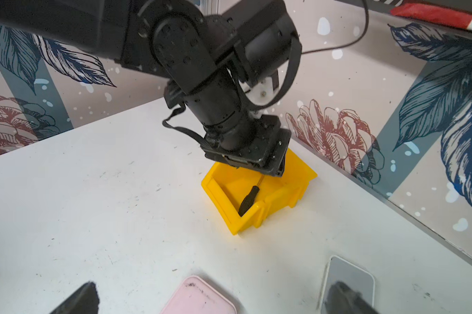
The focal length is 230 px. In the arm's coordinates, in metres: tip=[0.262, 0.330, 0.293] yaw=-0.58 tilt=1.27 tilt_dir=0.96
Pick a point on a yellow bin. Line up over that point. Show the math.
Yellow bin: pixel (228, 183)
Spot straight below the gripper: below the picture
Error right in the picture ≈ 0.059 m
Error up in the picture ≈ 0.292 m
Picture right, in the arm's axes = (cos(yaw), sin(yaw)) = (cos(-0.58), sin(-0.58)) = (0.836, -0.548)
Picture up, in the arm's axes = (-sin(yaw), cos(yaw)) = (0.548, 0.836)
Move = error right × picture right + error up × picture up = 0.059 × (0.836, -0.548) + 0.292 × (0.548, 0.836) = (0.209, 0.212) m
Goal = tip + move = (0.262, 0.330) + (0.209, 0.212) = (0.471, 0.542) m
Length of the move = √(0.209² + 0.212²) = 0.298 m
Lined up to begin with (within 0.02 m)? 0.298 ≥ 0.02, so no
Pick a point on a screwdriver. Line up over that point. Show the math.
Screwdriver: pixel (256, 190)
Spot straight below the gripper: below the picture
Error right in the picture ≈ 0.114 m
Error up in the picture ≈ 0.268 m
Picture right, in the arm's axes = (cos(yaw), sin(yaw)) = (cos(-0.58), sin(-0.58)) = (0.836, -0.548)
Picture up, in the arm's axes = (-sin(yaw), cos(yaw)) = (0.548, 0.836)
Move = error right × picture right + error up × picture up = 0.114 × (0.836, -0.548) + 0.268 × (0.548, 0.836) = (0.242, 0.162) m
Goal = tip + move = (0.262, 0.330) + (0.242, 0.162) = (0.504, 0.492) m
Length of the move = √(0.242² + 0.162²) = 0.291 m
Lined up to begin with (within 0.02 m)? 0.291 ≥ 0.02, so no
